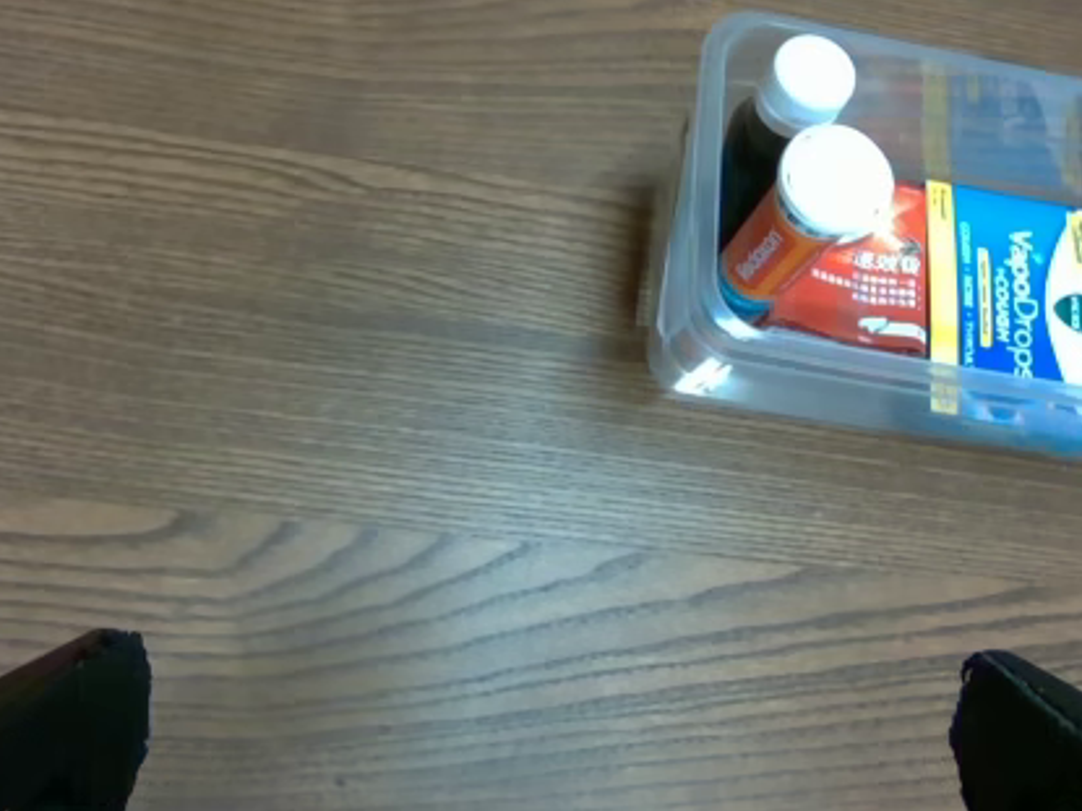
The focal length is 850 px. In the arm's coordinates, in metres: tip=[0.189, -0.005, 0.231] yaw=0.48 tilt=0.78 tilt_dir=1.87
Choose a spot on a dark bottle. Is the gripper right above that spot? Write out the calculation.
Dark bottle: pixel (796, 103)
Spot straight below the gripper: (431, 655)
Gap right in the picture ≈ 0.109 m
Gap up in the picture ≈ 0.179 m
Picture right, in the arm's axes = (cos(yaw), sin(yaw)) = (cos(0.48), sin(0.48)) = (0.887, 0.462)
Picture up, in the arm's axes = (-sin(yaw), cos(yaw)) = (-0.462, 0.887)
Move = gap right * picture right + gap up * picture up = 0.109 * (0.887, 0.462) + 0.179 * (-0.462, 0.887) = (0.014, 0.209) m
New position = tip + move = (0.189, -0.005) + (0.014, 0.209) = (0.203, 0.204) m
Length of the move = sqrt(0.014^2 + 0.209^2) = 0.209 m
Lined up (within 0.02 m)? 0.209 >= 0.02, so no
